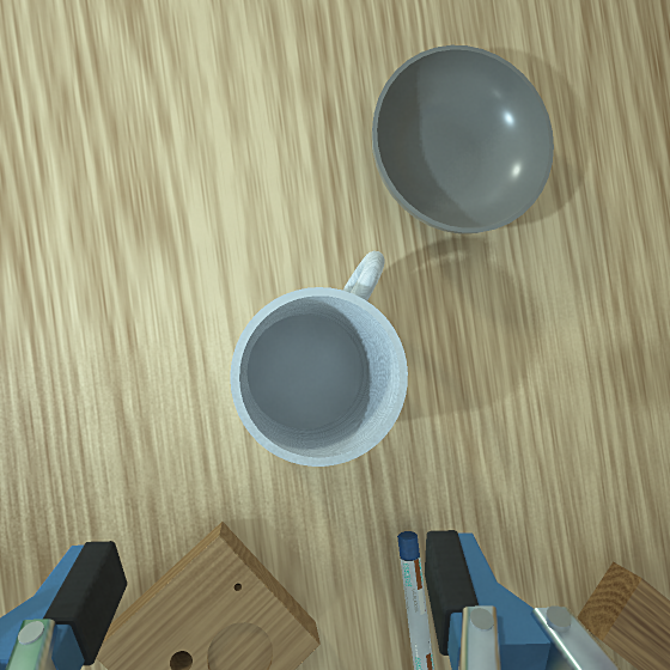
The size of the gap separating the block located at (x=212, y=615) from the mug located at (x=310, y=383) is 6.6 cm.
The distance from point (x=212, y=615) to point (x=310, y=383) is 14.7 cm.
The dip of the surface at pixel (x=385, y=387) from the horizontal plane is 90 deg.
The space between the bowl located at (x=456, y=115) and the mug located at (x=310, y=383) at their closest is 4.1 cm.
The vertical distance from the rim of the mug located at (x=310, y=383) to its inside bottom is 8.5 cm.
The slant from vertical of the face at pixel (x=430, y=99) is 57 deg.
